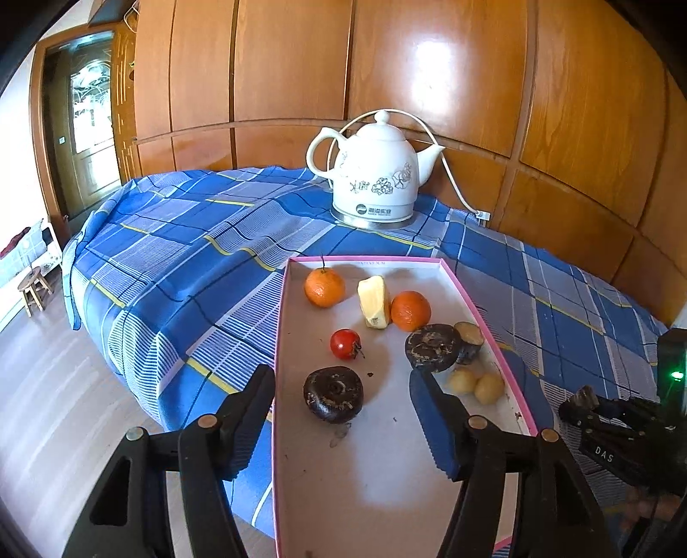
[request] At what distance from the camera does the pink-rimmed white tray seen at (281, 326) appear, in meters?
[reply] 0.225
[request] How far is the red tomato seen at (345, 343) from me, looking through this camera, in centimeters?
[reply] 21.3
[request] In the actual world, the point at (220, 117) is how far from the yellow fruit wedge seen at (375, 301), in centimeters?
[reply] 80.7
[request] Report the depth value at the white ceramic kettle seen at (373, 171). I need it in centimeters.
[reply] 36.7
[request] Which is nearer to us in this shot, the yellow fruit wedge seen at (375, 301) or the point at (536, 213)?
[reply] yellow fruit wedge seen at (375, 301)
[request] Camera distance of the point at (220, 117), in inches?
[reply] 24.6
